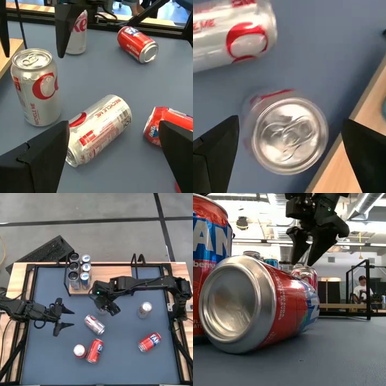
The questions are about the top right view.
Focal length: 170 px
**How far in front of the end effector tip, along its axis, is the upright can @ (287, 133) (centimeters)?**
The along-axis distance from the fingertips to the upright can @ (287, 133) works out to 1.9 centimeters.

